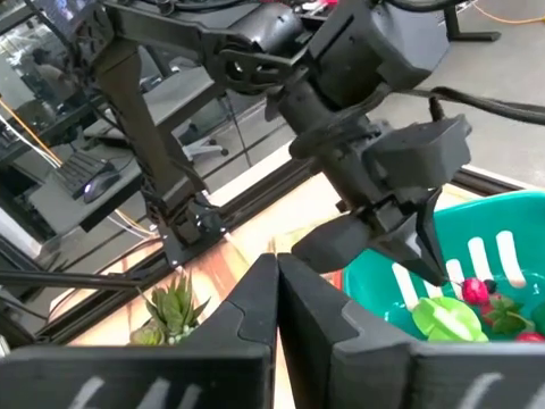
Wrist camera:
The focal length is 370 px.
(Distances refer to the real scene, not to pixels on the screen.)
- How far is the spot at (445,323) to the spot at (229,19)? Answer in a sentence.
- The segment joining the spot at (445,323) and the spot at (229,19) has a length of 13.0 inches.
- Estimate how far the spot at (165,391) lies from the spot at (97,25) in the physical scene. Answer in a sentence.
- The spot at (97,25) and the spot at (165,391) are 17.7 inches apart.
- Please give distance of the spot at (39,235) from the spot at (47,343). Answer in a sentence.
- The distance from the spot at (39,235) to the spot at (47,343) is 123.0 inches.
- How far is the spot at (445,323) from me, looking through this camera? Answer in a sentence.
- From where the picture was taken, the spot at (445,323) is about 13.6 inches away.
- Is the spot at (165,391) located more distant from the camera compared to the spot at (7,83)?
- no
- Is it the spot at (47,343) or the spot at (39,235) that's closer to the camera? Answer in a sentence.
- In the depth comparison of the spot at (47,343) and the spot at (39,235), the closer one is the spot at (47,343).
